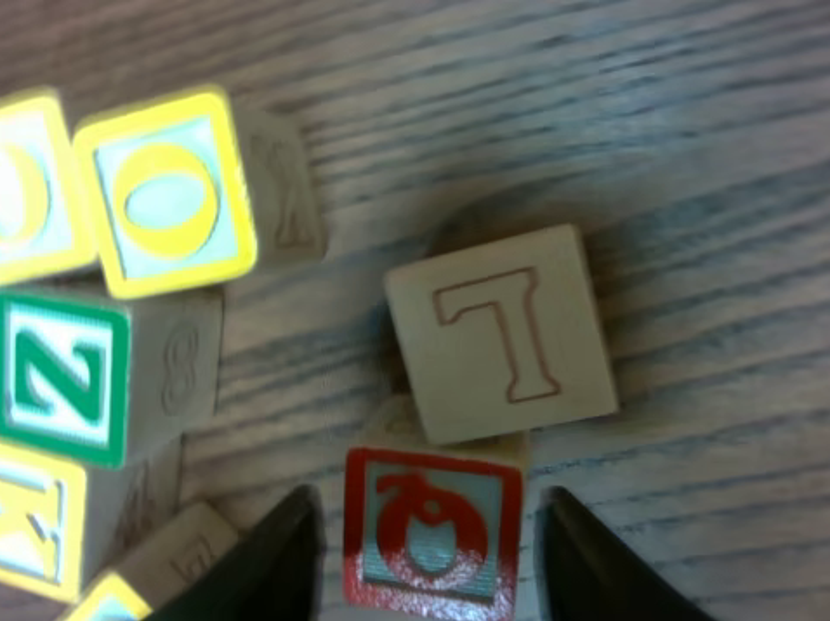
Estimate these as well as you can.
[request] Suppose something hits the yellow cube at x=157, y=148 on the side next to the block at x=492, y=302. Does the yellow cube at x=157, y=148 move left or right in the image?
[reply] left
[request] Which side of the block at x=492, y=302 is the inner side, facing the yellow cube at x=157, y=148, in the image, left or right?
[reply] left
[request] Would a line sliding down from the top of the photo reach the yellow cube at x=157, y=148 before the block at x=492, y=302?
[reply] yes
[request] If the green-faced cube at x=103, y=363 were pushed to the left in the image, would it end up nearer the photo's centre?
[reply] no
